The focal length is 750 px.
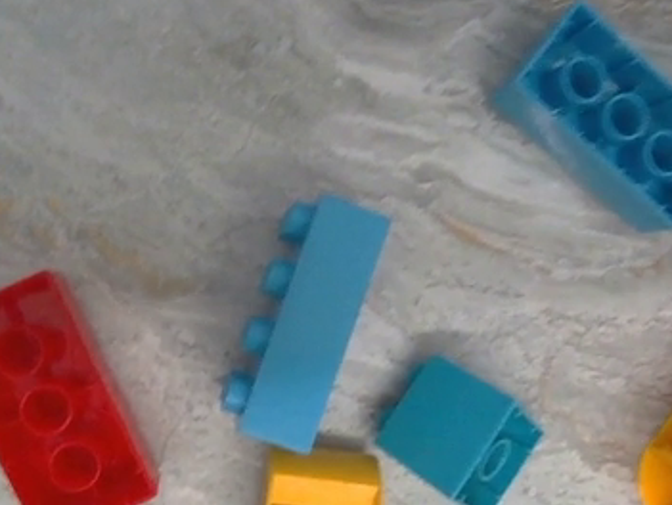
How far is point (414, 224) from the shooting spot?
225 mm

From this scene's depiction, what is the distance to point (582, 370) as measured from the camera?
9.15 inches

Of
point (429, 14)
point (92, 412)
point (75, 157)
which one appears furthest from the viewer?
point (429, 14)

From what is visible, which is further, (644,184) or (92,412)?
(644,184)

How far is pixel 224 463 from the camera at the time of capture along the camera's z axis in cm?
21.2

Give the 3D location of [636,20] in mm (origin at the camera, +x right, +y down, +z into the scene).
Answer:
(94, -73, 241)

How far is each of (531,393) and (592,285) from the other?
0.126 feet

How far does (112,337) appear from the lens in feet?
0.68

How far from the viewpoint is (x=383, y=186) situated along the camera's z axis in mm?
224

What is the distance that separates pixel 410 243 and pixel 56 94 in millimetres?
109

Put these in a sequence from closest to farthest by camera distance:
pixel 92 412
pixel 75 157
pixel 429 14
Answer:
pixel 92 412 < pixel 75 157 < pixel 429 14

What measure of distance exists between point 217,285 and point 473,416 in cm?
8.0

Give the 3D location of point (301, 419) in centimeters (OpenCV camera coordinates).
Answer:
(-0.9, 4.2, 18.5)

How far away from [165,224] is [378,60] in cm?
7.9

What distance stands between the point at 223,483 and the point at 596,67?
0.16 m

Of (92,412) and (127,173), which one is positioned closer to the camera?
(92,412)

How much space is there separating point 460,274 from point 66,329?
113 mm

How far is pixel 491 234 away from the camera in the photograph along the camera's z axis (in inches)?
9.03

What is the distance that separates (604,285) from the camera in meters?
0.23

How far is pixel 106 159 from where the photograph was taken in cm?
21.1

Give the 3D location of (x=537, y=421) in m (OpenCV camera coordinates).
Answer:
(0.062, 0.052, 0.229)

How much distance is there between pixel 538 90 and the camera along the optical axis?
0.22m
